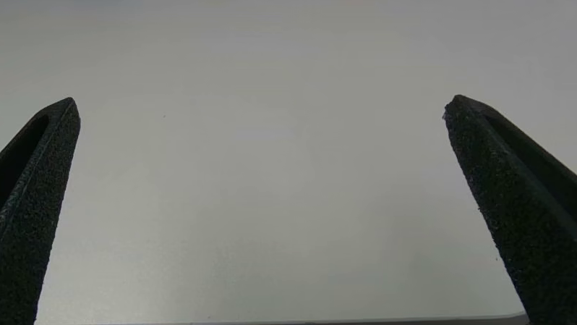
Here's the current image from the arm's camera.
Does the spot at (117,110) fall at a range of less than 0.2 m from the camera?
No.
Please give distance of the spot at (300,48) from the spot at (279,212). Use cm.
The distance is about 16.9 cm.
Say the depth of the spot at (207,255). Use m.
0.243 m, roughly.
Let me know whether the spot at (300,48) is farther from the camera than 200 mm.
Yes.
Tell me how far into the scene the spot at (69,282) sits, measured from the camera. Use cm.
Somewhere near 22.8 cm.
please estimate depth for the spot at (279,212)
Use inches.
Roughly 10.4 in from the viewpoint.
